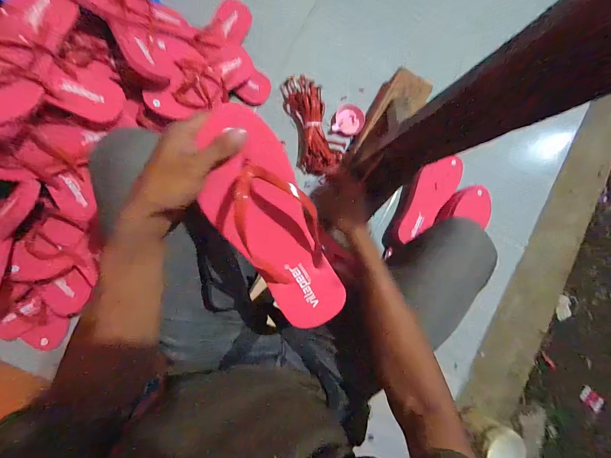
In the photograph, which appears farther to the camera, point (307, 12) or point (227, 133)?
point (307, 12)

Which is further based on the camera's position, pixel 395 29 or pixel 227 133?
pixel 395 29

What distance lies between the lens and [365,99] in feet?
2.263

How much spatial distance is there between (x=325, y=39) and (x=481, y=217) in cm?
57.7

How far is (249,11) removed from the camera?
61.7 centimetres

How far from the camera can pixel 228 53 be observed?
0.578 metres

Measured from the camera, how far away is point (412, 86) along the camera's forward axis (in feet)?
2.076

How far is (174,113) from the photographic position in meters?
0.525

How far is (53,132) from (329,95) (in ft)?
1.848

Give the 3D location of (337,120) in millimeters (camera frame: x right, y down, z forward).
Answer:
(78, -260, 656)

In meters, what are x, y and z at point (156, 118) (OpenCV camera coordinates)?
(-0.281, -0.209, 0.514)

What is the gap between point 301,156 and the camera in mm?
661

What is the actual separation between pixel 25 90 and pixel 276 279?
0.432m

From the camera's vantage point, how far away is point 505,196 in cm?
69.6

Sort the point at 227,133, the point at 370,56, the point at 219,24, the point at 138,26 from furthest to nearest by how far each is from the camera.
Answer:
the point at 370,56 → the point at 219,24 → the point at 138,26 → the point at 227,133

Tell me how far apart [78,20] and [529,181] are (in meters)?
0.938

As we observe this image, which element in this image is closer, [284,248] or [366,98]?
[284,248]

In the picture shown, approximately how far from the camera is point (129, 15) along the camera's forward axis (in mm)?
460

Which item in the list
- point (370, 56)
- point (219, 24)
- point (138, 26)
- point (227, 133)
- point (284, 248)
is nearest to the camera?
point (227, 133)

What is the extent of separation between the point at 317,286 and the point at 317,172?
37.4 cm

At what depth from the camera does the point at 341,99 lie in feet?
2.279

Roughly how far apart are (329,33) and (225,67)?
0.908 feet

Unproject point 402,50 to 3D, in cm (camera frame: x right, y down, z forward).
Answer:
(22.6, -41.3, 63.3)
